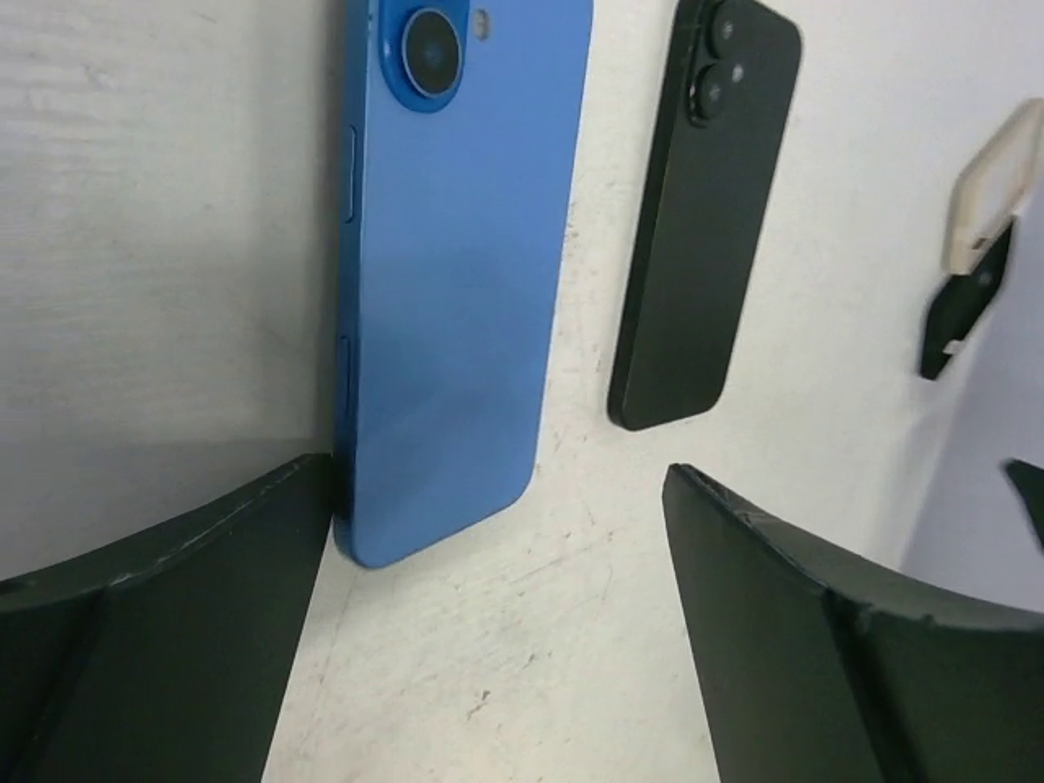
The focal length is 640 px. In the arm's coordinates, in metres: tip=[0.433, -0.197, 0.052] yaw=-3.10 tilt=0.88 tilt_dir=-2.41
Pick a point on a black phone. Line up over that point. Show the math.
Black phone: pixel (705, 212)
Where the gripper would land: (450, 447)
Offset right in the picture ≈ 0.117 m
Offset up in the picture ≈ 0.050 m
Picture right, in the arm's axes = (cos(yaw), sin(yaw)) = (cos(-3.10), sin(-3.10)) = (-0.999, -0.042)
Picture up, in the arm's axes = (-sin(yaw), cos(yaw)) = (0.042, -0.999)
Move = offset right · picture right + offset up · picture up = 0.117 · (-0.999, -0.042) + 0.050 · (0.042, -0.999) = (-0.115, -0.055) m
New position = tip + move = (0.433, -0.197) + (-0.115, -0.055) = (0.318, -0.252) m
Length of the move = √((-0.115)² + (-0.055)²) = 0.127 m
Already lined up (within 0.02 m)? 0.127 ≥ 0.02, so no
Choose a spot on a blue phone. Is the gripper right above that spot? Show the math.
Blue phone: pixel (457, 261)
Where the gripper would land: (450, 447)
Offset right in the picture ≈ 0.003 m
Offset up in the picture ≈ 0.047 m
Picture right, in the arm's axes = (cos(yaw), sin(yaw)) = (cos(-3.10), sin(-3.10)) = (-0.999, -0.042)
Picture up, in the arm's axes = (-sin(yaw), cos(yaw)) = (0.042, -0.999)
Move = offset right · picture right + offset up · picture up = 0.003 · (-0.999, -0.042) + 0.047 · (0.042, -0.999) = (-0.001, -0.047) m
New position = tip + move = (0.433, -0.197) + (-0.001, -0.047) = (0.432, -0.244) m
Length of the move = √((-0.001)² + (-0.047)²) = 0.047 m
Lined up (within 0.02 m)? 0.047 ≥ 0.02, so no
